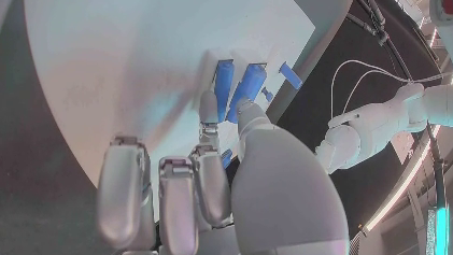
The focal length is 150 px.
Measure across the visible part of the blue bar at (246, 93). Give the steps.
True size ~ 2.0 cm
Opposite edges: (236, 88), (254, 97)
Apparent size = sqrt((254 - 236)**2 + (97 - 88)**2) = 20 px
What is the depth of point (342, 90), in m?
0.58
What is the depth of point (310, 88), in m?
0.68
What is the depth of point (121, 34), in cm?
5.1
